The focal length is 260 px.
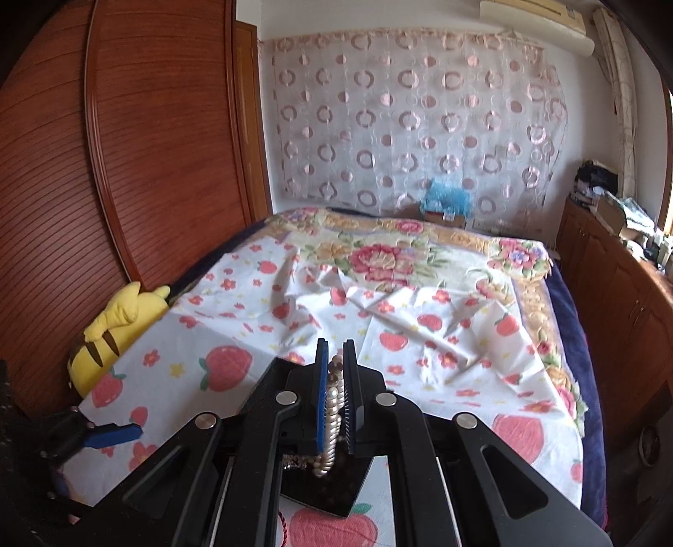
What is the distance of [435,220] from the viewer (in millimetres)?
1630

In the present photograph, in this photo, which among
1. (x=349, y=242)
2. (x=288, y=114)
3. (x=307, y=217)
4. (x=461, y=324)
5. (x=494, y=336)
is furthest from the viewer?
(x=288, y=114)

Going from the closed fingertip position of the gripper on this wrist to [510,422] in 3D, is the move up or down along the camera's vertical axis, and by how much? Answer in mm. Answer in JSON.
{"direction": "down", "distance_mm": 125}

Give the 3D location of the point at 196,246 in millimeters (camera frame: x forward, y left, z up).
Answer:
(997, 599, 160)

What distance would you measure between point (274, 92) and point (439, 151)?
139.4 cm

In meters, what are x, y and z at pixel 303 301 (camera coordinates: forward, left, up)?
(0.765, 0.096, -0.053)

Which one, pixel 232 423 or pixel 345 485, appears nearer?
pixel 232 423

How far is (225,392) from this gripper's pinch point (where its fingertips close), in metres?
0.232

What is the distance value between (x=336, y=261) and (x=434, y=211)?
1.032 meters

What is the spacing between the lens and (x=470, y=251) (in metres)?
1.055

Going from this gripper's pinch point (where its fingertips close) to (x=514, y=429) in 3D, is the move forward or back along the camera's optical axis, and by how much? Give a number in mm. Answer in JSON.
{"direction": "forward", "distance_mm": 80}

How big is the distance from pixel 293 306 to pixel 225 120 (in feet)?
3.044

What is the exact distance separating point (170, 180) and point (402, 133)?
5.005 ft

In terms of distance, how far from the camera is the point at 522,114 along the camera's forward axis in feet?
3.679

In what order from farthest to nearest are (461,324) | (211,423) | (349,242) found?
(349,242), (461,324), (211,423)

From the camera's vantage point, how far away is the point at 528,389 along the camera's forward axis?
0.394 metres

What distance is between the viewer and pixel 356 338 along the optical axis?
0.693 m

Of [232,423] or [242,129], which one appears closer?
[232,423]

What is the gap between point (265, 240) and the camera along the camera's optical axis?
1.113 meters

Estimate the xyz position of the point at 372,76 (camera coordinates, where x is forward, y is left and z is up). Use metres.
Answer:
(1.396, -0.263, 1.469)

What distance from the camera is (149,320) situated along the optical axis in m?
0.547

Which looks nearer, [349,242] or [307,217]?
[349,242]

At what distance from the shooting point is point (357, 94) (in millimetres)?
1514

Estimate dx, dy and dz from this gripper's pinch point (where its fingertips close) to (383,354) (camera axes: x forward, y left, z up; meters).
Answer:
(0.515, -0.122, -0.146)

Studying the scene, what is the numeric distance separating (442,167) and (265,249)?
1.415 meters

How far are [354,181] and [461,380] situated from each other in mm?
1751

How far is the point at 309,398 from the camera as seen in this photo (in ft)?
0.266
